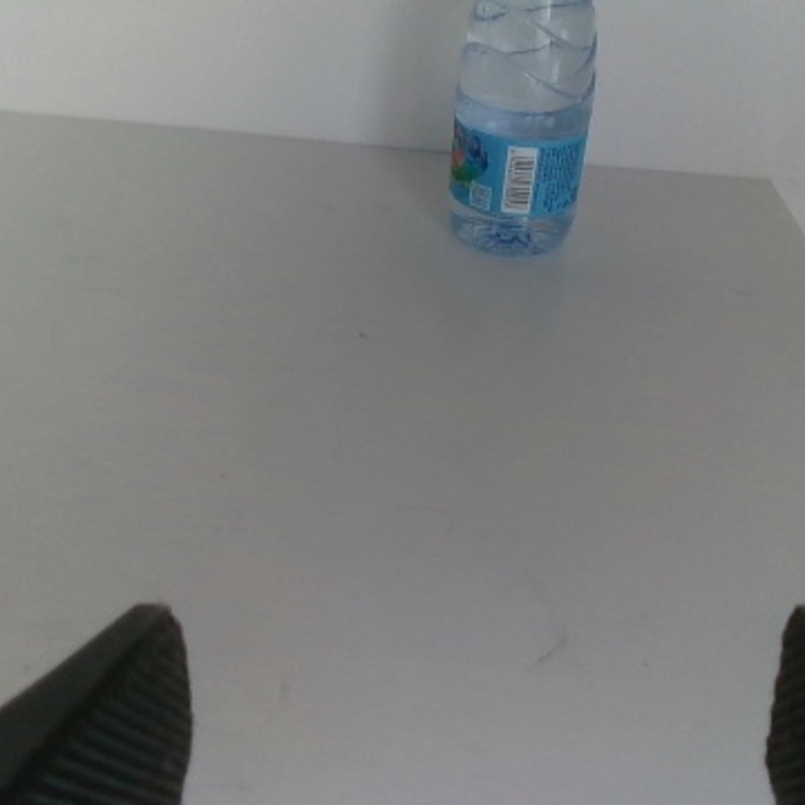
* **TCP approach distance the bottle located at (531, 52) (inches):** 15.5
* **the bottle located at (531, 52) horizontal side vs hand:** right
